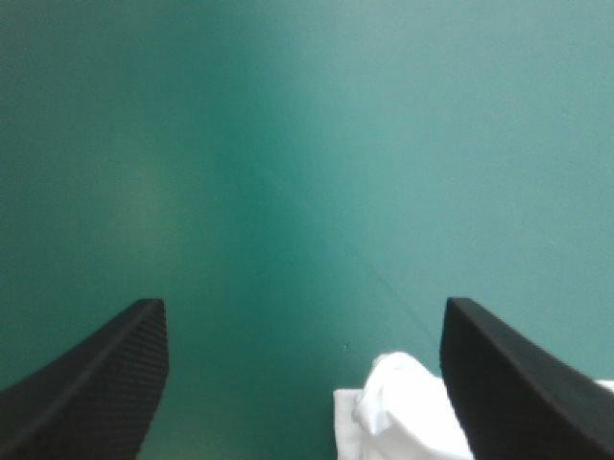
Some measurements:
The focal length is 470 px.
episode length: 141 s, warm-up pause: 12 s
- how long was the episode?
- the episode was 141 seconds long.
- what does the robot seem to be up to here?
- handling some white fabric
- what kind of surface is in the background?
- a plain dark green surface
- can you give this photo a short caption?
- gripper over white cloth on green
- Is it the point at (489, 330) or the point at (475, 219) that's farther from the camera?
- The point at (475, 219) sits farther back.
